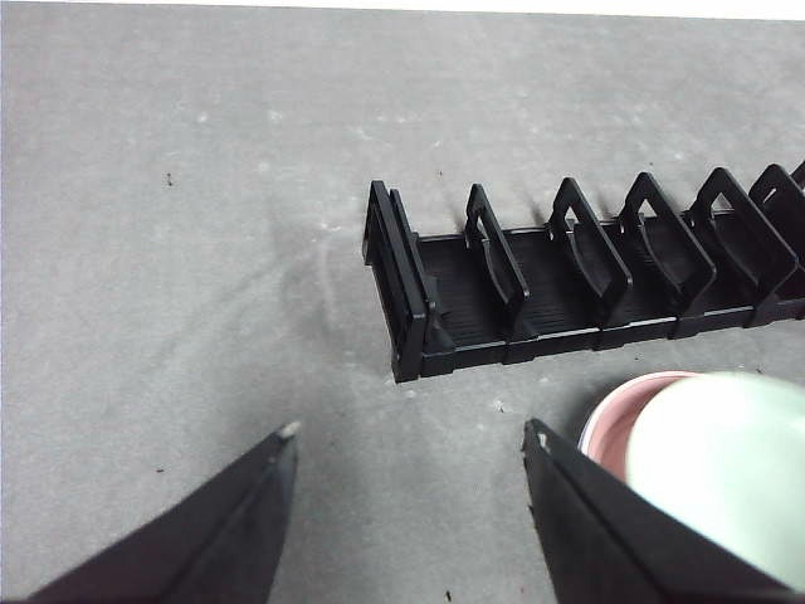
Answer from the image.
Along the gripper's pointing direction, would the green plate located at column 728, row 453 lie beyond a 51 centimetres advance?
A: Yes
B: No
Answer: B
How far forward must the end effector still travel before its fingertips come level with the black dish rack located at column 566, row 276?
A: 32.9 centimetres
B: 19.2 centimetres
Answer: A
Lateral offset, tool tip to the green plate located at column 728, row 453?
A: 21.6 centimetres to the right
B: 21.6 centimetres to the left
Answer: A
In this picture, the black dish rack located at column 566, row 276 is left of the gripper or right?
A: left
B: right
Answer: B
